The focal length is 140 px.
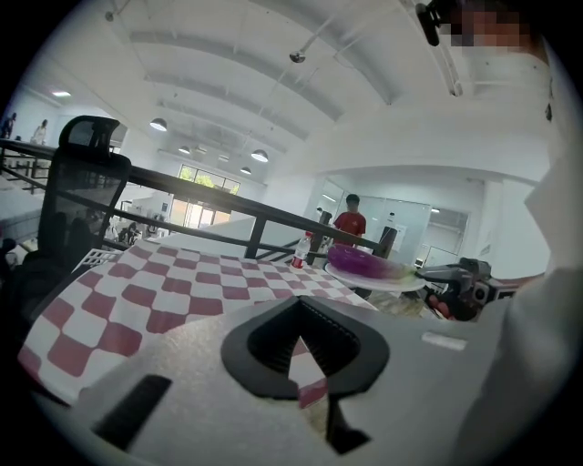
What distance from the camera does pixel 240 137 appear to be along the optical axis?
167.38 inches

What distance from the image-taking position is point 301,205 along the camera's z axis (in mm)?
3956

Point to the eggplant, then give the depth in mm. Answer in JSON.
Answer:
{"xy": [360, 263], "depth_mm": 204}

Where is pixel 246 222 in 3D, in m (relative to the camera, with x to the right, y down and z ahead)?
(-0.720, -0.142, 1.977)

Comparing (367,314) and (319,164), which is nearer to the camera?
(367,314)

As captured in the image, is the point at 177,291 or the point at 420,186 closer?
the point at 177,291

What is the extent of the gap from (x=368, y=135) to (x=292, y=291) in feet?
9.83

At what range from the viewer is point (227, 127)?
144.92 inches

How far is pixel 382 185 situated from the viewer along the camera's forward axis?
140.18 inches

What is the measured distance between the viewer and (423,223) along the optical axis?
2767mm

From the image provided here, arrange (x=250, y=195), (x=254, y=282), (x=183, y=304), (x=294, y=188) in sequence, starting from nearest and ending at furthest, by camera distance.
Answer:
1. (x=183, y=304)
2. (x=254, y=282)
3. (x=294, y=188)
4. (x=250, y=195)

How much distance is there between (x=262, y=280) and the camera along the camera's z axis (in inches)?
21.35

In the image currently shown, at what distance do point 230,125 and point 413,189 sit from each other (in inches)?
227.57

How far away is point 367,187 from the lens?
4.05 m

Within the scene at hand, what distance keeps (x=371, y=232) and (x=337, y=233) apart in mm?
3541

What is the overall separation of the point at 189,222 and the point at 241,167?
3.14 m

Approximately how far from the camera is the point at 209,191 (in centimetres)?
59.2

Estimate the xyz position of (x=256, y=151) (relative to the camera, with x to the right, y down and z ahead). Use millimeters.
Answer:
(-1096, -2297, 3521)
